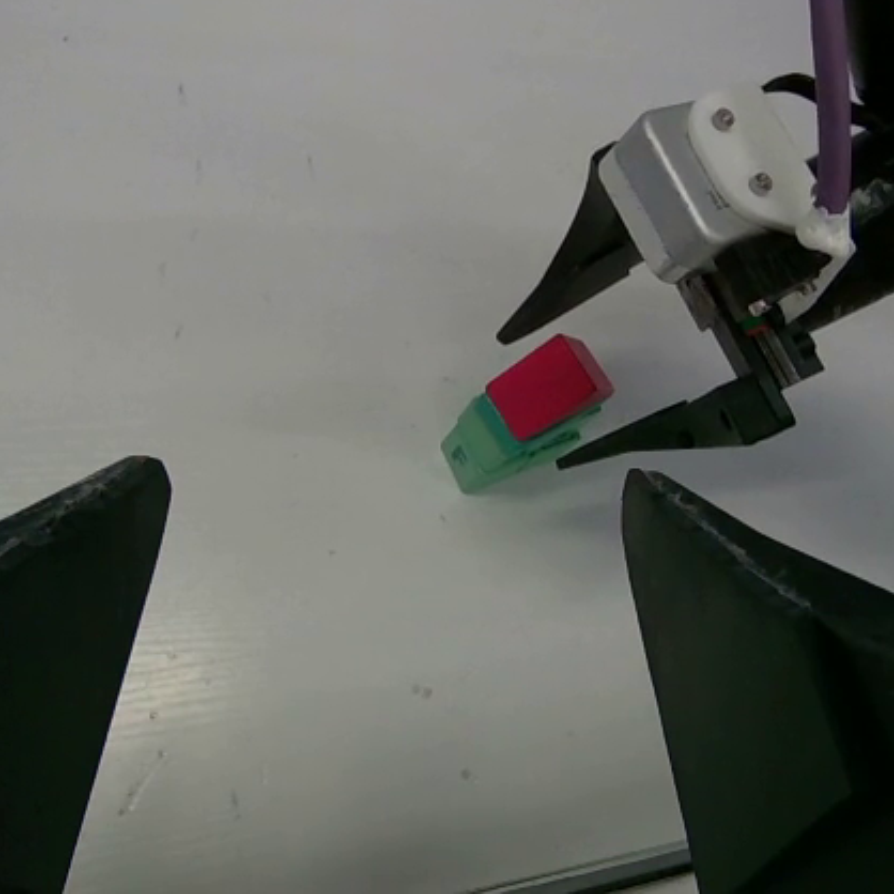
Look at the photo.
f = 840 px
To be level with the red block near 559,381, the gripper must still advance 14.8 cm.
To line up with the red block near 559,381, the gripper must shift right.
